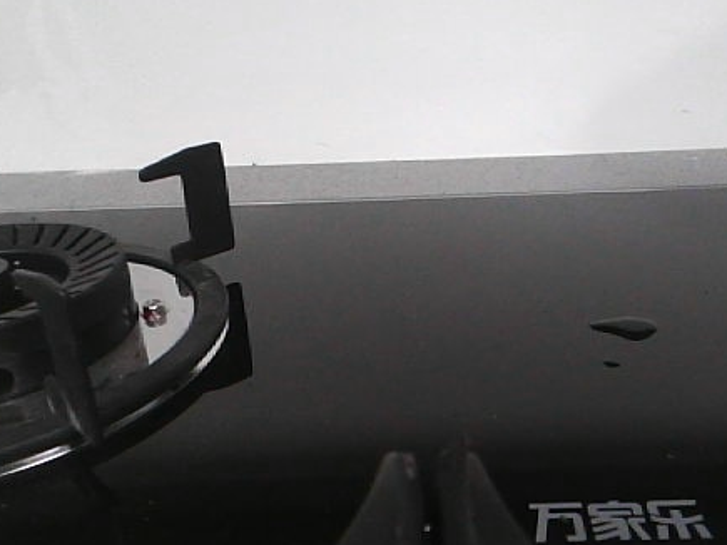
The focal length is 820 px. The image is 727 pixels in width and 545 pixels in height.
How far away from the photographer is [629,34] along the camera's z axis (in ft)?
1.678

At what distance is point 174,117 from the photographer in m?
0.549

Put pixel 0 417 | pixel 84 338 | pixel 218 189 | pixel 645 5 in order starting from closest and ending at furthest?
1. pixel 0 417
2. pixel 84 338
3. pixel 218 189
4. pixel 645 5

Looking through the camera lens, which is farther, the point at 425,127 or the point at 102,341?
the point at 425,127

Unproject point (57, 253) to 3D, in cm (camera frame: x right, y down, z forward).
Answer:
(-11.9, -0.8, 33.4)

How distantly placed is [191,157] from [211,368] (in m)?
0.096

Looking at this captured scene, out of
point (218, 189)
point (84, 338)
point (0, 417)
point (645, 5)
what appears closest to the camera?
point (0, 417)

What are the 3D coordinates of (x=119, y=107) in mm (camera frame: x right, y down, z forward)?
(-157, -106, 548)

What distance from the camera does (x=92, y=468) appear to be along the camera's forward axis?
0.257m

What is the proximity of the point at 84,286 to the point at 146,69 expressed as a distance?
274 millimetres

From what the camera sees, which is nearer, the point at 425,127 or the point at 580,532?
the point at 580,532

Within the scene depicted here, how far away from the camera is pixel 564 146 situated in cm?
54.2

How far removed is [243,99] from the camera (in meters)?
0.541

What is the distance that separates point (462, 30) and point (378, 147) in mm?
93

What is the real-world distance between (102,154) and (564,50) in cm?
30.9

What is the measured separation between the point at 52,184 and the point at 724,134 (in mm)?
438

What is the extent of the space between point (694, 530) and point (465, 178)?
325mm

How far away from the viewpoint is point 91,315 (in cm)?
29.7

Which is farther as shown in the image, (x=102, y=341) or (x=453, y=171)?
(x=453, y=171)

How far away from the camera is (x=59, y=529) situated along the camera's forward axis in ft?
0.765

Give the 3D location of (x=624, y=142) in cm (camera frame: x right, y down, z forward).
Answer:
(17.5, -8.7, 53.9)

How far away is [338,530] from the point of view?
22.1 cm

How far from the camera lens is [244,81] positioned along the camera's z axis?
0.536 m
